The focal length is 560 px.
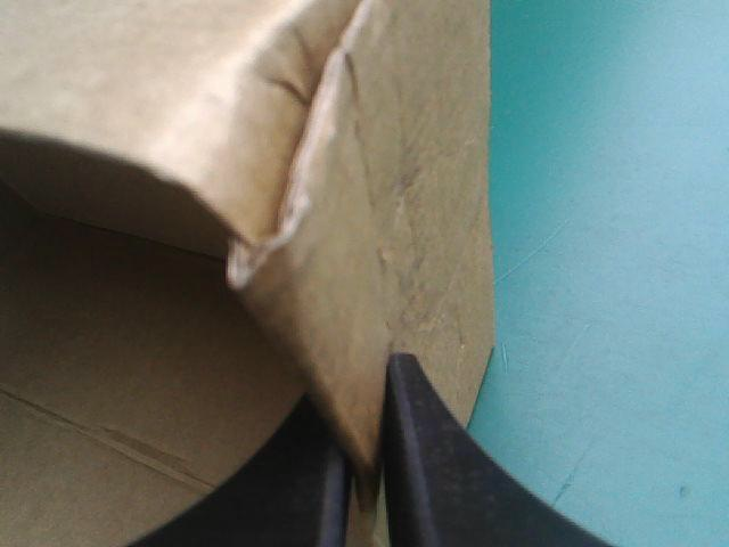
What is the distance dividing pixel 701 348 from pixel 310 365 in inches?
7.64

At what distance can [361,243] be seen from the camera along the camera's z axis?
0.092 meters

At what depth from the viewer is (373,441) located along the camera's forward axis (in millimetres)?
98

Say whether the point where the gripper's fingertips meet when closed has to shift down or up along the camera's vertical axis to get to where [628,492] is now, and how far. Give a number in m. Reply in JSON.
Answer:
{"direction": "down", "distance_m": 0.051}

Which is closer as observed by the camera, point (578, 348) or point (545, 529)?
point (545, 529)

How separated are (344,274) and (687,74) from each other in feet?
0.957

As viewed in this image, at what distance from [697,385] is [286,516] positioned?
0.639ft

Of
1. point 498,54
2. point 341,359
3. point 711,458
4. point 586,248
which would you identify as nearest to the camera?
point 341,359

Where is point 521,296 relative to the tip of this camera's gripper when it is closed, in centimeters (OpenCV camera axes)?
(6.7, -1.0, 12.4)

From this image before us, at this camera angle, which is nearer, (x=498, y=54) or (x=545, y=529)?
(x=545, y=529)

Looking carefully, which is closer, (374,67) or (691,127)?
(374,67)

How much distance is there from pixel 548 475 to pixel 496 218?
4.72 inches

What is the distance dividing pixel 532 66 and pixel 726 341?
18.8 centimetres

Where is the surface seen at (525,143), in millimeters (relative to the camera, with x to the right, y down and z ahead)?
(86, -55, 298)

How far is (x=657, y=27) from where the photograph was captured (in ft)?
1.069

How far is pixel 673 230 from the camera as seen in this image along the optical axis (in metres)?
0.247

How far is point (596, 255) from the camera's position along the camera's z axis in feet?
0.818

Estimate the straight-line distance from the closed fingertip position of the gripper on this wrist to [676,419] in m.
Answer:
0.139

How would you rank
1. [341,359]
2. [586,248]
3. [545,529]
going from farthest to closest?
[586,248], [341,359], [545,529]

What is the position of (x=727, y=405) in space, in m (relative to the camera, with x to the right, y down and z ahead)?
(0.129, 0.056, 0.201)

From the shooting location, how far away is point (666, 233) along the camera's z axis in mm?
247

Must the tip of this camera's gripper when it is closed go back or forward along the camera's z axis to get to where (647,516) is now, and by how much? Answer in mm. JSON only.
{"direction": "forward", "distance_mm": 65}

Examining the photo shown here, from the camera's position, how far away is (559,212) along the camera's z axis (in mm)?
267

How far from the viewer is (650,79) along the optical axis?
30.3 cm

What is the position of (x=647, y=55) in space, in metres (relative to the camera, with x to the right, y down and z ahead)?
(0.157, -0.106, 0.315)

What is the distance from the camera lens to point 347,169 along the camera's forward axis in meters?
0.084

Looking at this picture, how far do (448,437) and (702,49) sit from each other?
0.310m
